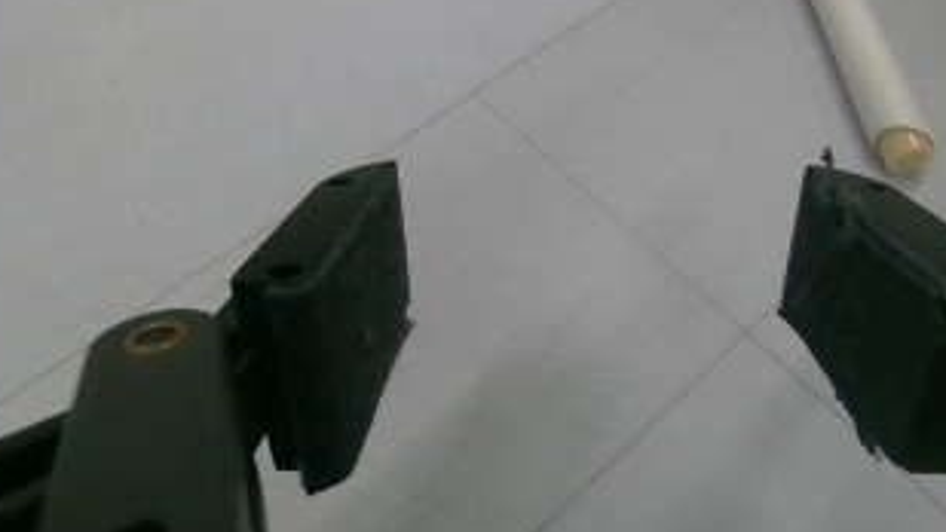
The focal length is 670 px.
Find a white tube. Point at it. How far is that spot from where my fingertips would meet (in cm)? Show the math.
Where the fingertips would meet: at (583, 246), depth ≈ 10.8 cm
White tube: at (886, 102), depth ≈ 15.6 cm
Forward = object depth - fingertip depth = 15.6 - 10.8 = 4.8 cm
Right of the fingertips ≈ 7.4 cm
Down from the fingertips ≈ -3.6 cm
Distance = sqrt(forward^2 + right^2 + down^2) = sqrt(4.8^2 + 7.4^2 + (-3.6)^2) = 9.5 cm
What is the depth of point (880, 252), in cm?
8.3
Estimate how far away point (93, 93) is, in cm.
17.7
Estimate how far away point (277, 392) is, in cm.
8.1
